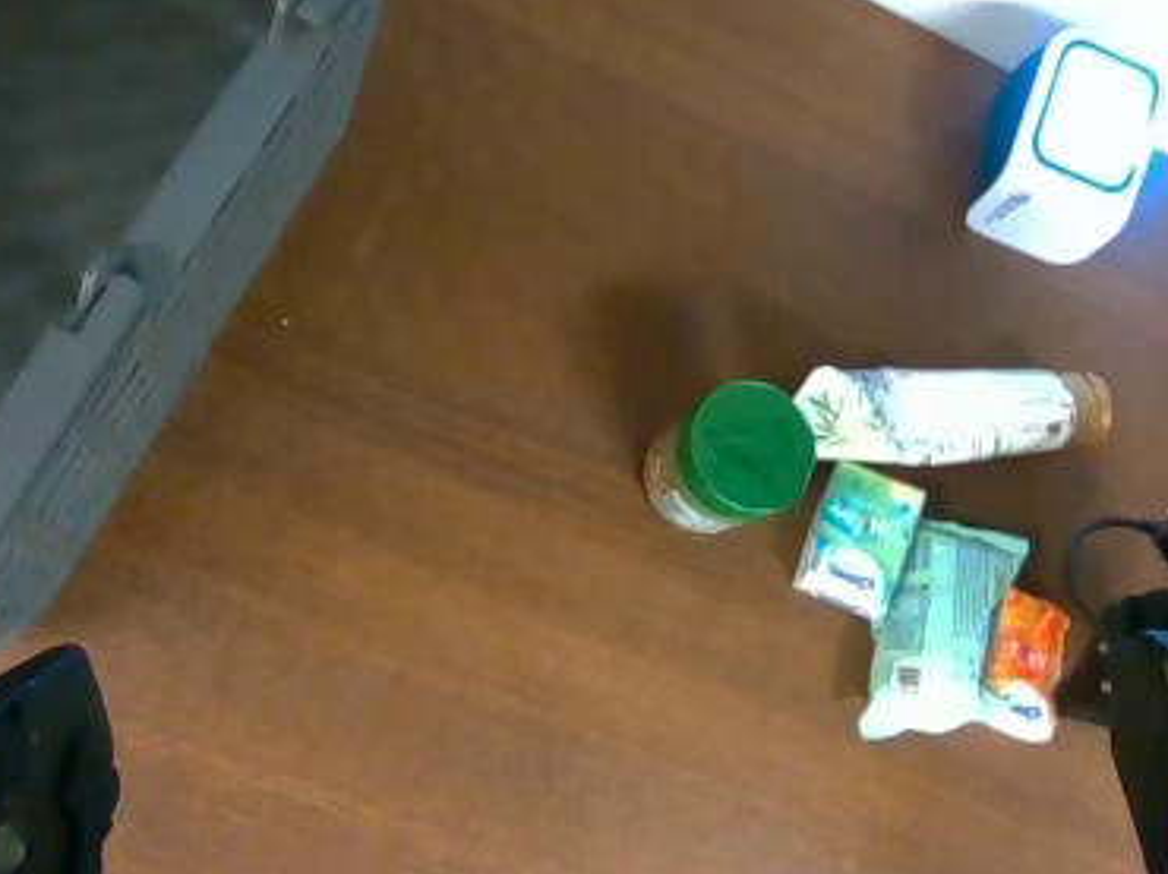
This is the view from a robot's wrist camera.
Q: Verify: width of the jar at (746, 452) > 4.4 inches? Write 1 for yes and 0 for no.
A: 0
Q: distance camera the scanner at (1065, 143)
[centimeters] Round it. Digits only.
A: 64
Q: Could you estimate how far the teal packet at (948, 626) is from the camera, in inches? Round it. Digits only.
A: 21
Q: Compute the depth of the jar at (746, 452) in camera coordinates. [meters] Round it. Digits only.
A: 0.50
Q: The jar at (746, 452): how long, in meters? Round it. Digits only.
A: 0.09
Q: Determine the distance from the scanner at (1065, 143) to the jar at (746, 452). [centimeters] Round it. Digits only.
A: 31
